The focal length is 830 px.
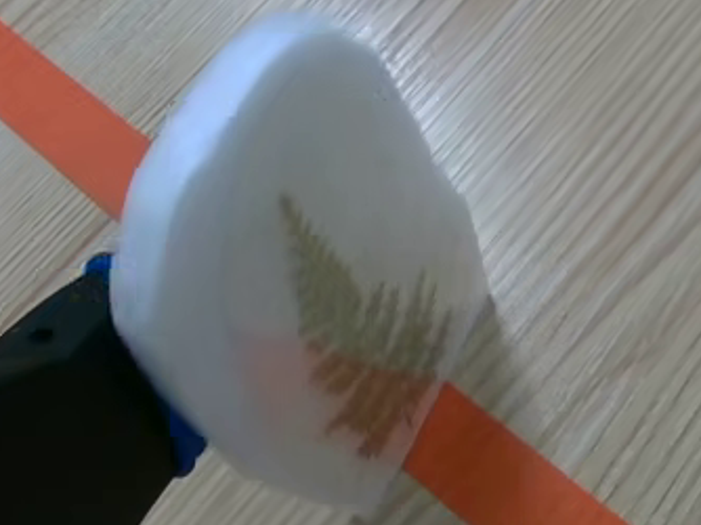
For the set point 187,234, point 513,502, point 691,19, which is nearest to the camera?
point 187,234

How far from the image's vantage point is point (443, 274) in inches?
5.97

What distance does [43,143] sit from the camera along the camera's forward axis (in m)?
0.223

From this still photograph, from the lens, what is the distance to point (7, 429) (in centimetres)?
8.2

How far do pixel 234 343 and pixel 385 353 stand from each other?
0.043m

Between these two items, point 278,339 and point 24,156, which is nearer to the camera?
point 278,339

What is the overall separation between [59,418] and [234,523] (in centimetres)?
10.0

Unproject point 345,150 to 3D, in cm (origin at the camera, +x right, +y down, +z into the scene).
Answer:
(0.0, -1.4, 10.3)

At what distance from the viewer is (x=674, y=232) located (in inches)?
7.09

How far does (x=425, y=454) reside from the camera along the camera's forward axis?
0.579ft

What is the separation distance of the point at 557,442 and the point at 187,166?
4.51 inches

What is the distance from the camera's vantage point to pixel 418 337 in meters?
0.149

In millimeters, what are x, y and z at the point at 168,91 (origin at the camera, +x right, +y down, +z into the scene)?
(-47, -45, 221)

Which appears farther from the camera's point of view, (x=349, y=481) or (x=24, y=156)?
(x=24, y=156)

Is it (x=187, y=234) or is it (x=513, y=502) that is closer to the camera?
(x=187, y=234)

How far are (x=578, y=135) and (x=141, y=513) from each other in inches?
5.24

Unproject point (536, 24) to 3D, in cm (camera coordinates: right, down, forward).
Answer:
(4.8, -6.1, 20.5)

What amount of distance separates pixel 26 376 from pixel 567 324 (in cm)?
12.3

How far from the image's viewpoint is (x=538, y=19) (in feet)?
0.674

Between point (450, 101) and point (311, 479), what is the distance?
0.108 m

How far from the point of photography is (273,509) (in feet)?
0.590

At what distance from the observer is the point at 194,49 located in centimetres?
22.4

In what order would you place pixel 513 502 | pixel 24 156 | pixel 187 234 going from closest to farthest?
pixel 187 234, pixel 513 502, pixel 24 156
